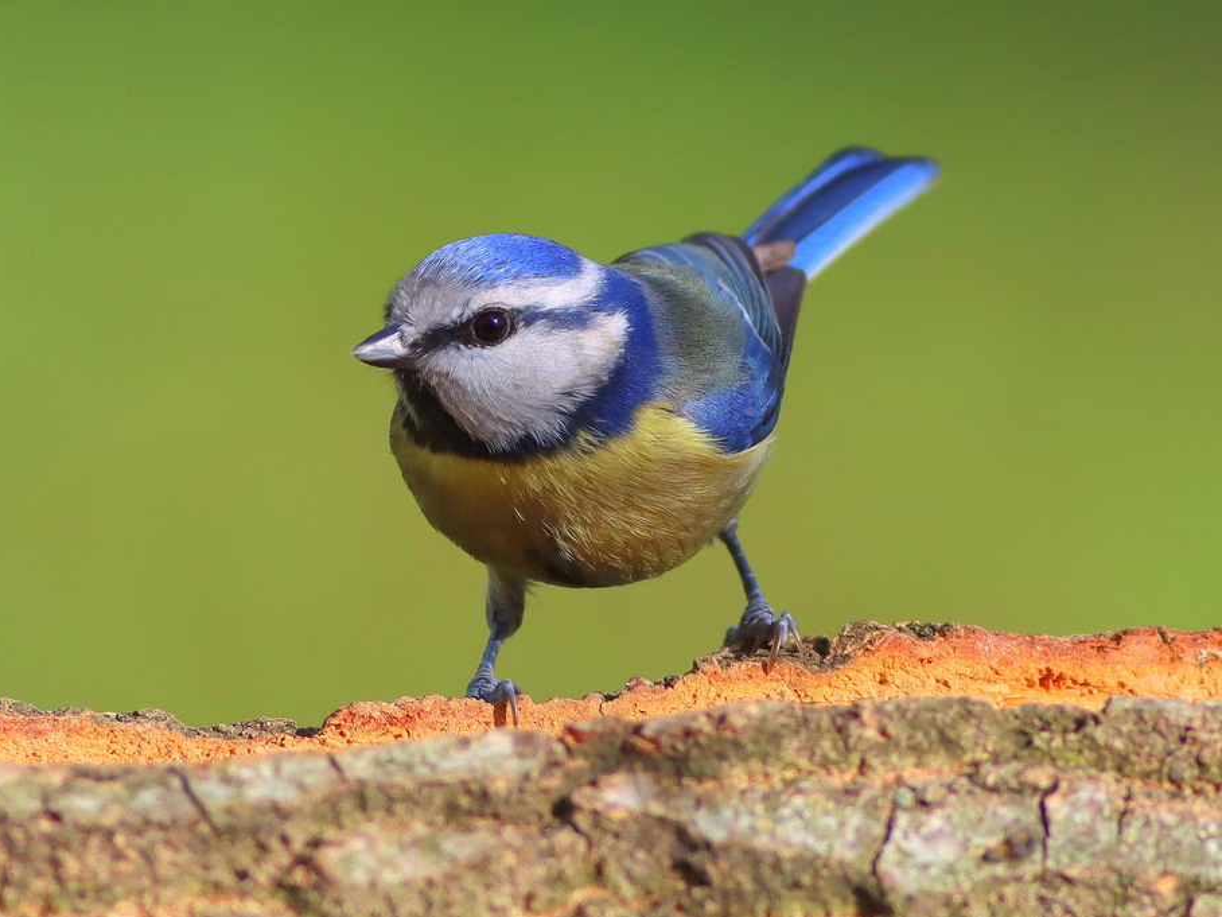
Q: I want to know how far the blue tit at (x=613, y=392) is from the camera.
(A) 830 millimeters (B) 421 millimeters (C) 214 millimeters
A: C
